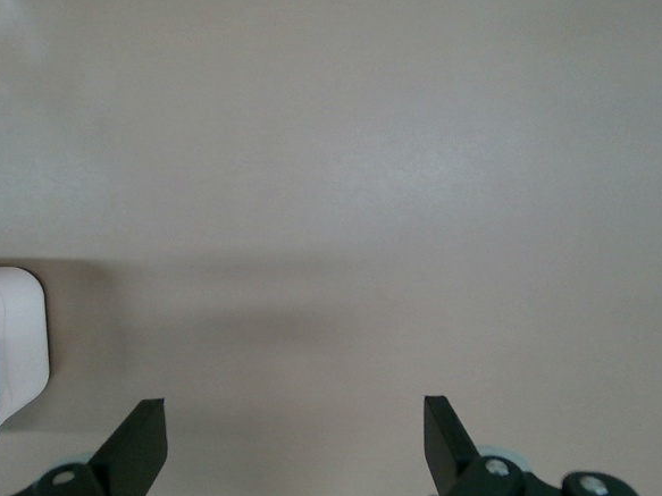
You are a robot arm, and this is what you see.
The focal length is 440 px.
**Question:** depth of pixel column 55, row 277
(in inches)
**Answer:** 24.5 inches

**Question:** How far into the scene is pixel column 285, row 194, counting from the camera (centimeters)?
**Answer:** 59.7 centimeters

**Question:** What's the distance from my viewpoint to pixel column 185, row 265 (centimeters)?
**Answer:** 61.2 centimeters

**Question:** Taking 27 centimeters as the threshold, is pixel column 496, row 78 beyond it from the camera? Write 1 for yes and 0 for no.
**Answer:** 1

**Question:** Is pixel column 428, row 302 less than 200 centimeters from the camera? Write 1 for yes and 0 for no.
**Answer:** 1

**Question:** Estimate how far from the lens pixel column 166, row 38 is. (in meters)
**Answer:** 0.583 meters

